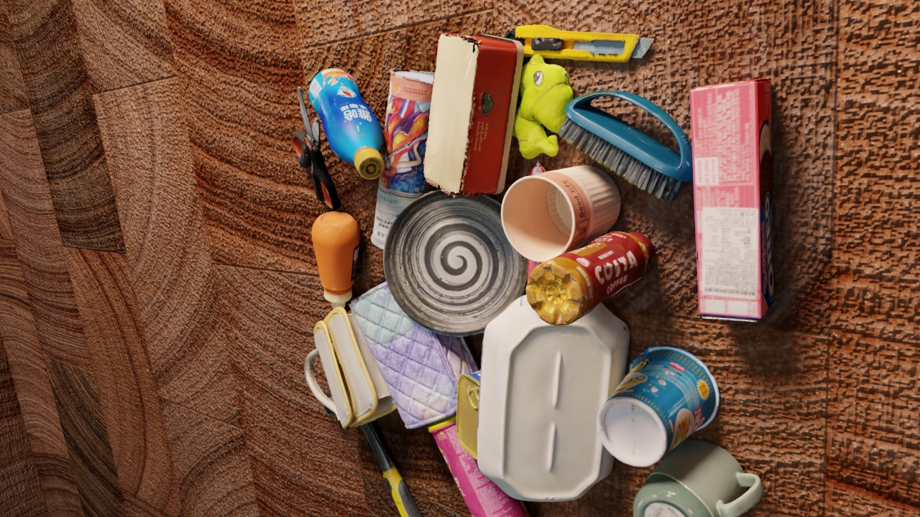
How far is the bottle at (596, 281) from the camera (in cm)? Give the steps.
Opposite edges: (532, 309), (645, 236)
Actual span ~ 12.6 cm
Apparent span = sqrt((645 - 532)**2 + (309 - 236)**2) = 135 px
Focal length ~ 660 px
Depth = focal length * actual span / apparent span = 660 * 12.6 / 135 = 61.6 cm
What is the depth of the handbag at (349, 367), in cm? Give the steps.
Opposite edges: (317, 321), (366, 423)
Actual span ~ 16.6 cm
Apparent span = sqrt((366 - 317)**2 + (423 - 321)**2) = 113 px
Depth = focal length * actual span / apparent span = 660 * 16.6 / 113 = 97.0 cm
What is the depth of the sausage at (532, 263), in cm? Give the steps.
Opposite edges: (537, 160), (530, 274)
Actual span ~ 12.8 cm
Apparent span = sqrt((537 - 530)**2 + (274 - 160)**2) = 114 px
Depth = focal length * actual span / apparent span = 660 * 12.8 / 114 = 74.1 cm
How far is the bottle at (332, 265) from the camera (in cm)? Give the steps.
Opposite edges: (327, 212), (344, 306)
Actual span ~ 13.7 cm
Apparent span = sqrt((344 - 327)**2 + (306 - 212)**2) = 96 px
Depth = focal length * actual span / apparent span = 660 * 13.7 / 96 = 94.2 cm
